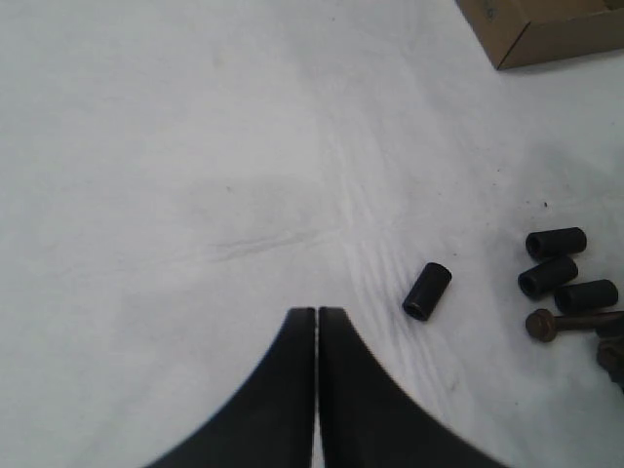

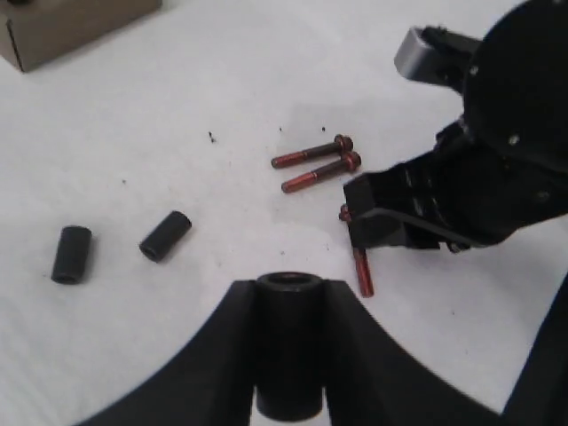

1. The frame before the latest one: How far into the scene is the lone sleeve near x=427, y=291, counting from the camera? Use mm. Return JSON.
{"estimate_mm": 291}
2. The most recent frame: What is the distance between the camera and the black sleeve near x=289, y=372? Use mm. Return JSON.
{"estimate_mm": 105}
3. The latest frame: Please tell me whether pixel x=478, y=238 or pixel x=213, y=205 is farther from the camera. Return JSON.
{"estimate": "pixel x=213, y=205"}
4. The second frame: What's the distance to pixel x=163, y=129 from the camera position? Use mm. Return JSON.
{"estimate_mm": 347}
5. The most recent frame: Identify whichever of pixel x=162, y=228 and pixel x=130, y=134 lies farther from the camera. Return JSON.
{"estimate": "pixel x=130, y=134"}
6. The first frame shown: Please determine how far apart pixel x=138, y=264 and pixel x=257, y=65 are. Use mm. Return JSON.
{"estimate_mm": 175}
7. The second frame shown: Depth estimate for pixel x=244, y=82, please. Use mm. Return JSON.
{"estimate_mm": 398}
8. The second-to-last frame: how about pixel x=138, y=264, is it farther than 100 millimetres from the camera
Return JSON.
{"estimate": true}
